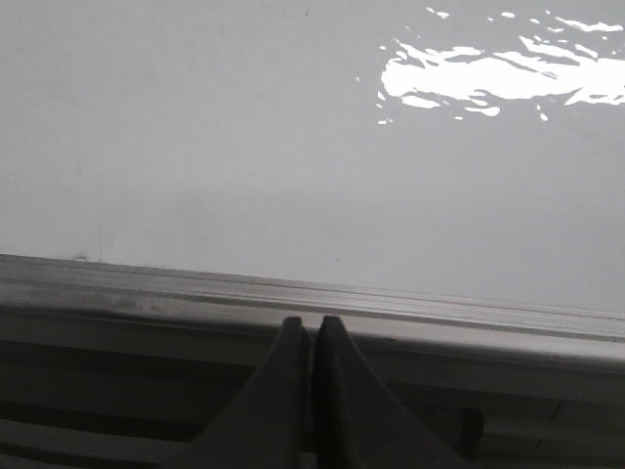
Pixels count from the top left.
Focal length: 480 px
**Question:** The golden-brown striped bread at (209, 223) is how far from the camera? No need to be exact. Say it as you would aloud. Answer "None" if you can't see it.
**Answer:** None

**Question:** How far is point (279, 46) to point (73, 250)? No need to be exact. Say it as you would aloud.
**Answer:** Twelve centimetres

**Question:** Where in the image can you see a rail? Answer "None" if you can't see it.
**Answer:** (293, 292)

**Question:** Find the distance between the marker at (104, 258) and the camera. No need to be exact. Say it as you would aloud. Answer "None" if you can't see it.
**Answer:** None

